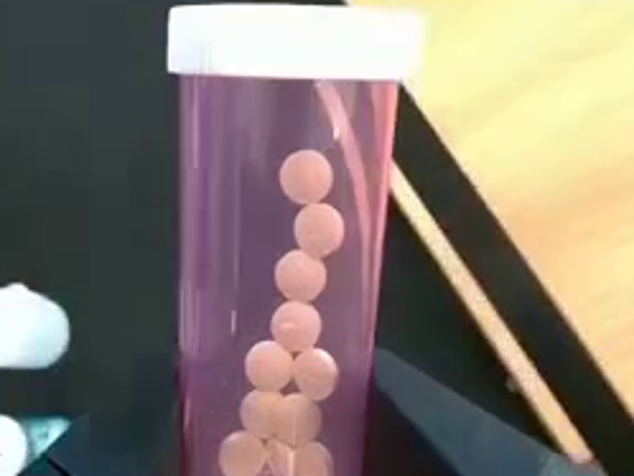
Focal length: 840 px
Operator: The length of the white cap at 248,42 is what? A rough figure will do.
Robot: About 1 inch
